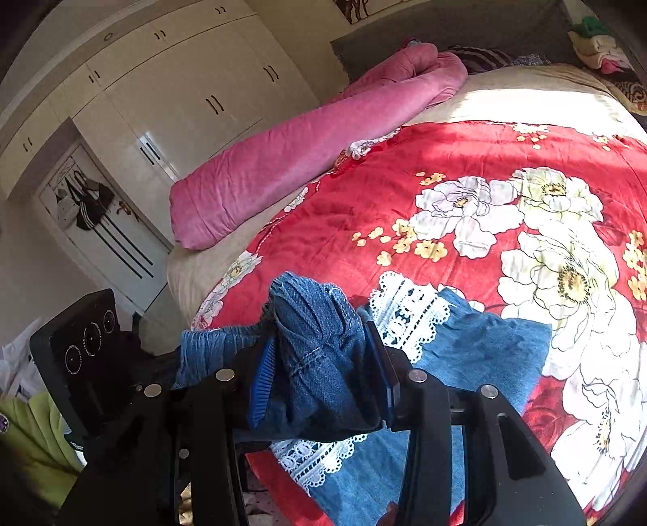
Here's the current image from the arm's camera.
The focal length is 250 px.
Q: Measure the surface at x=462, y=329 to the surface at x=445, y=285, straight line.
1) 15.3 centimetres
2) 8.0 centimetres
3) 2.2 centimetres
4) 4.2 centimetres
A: 2
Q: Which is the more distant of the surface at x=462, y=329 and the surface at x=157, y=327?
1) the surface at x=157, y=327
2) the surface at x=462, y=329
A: 1
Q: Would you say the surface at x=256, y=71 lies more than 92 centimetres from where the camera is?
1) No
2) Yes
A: 2
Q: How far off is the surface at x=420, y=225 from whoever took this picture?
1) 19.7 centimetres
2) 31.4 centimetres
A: 2
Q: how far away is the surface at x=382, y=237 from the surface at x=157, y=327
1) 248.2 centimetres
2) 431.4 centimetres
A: 1
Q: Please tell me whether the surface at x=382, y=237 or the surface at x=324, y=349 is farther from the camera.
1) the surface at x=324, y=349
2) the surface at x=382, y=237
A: 2
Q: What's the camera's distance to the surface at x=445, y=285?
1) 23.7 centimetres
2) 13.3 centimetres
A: 1
